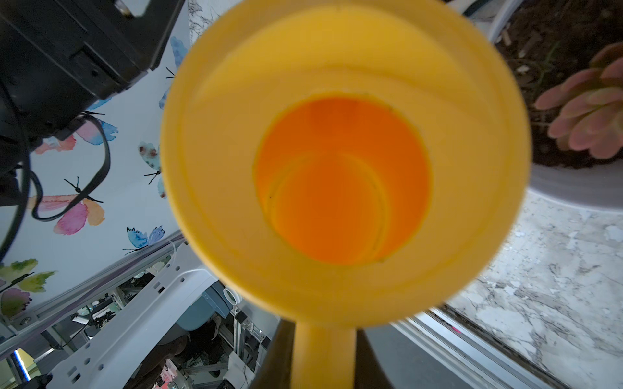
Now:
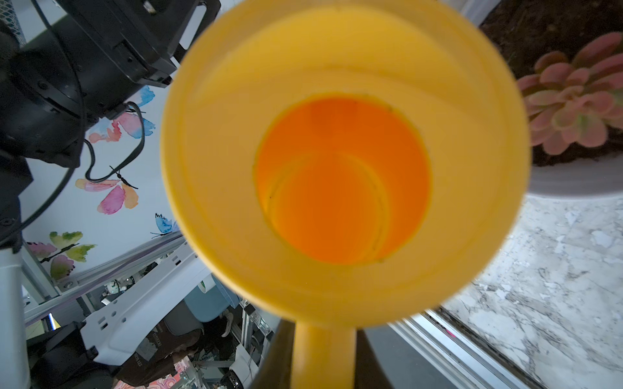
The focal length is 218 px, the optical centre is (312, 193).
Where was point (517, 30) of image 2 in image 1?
[562, 15]
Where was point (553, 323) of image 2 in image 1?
[561, 315]
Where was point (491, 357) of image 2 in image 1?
[497, 349]
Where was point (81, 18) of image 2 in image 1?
moved
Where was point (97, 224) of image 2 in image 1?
[55, 248]
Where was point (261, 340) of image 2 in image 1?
[255, 346]
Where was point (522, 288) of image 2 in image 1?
[531, 284]
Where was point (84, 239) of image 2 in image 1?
[40, 266]
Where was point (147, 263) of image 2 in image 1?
[122, 282]
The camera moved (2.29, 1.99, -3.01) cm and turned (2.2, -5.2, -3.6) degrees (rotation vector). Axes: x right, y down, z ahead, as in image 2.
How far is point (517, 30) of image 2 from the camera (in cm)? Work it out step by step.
In image 1: (562, 15)
Lens distortion: small, but non-square pixels can throw off triangulation
Depth by eye ≈ 14.3 cm
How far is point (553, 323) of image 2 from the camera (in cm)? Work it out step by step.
In image 1: (561, 315)
Lens distortion: small, but non-square pixels can throw off triangulation
Depth by eye ≈ 24.4 cm
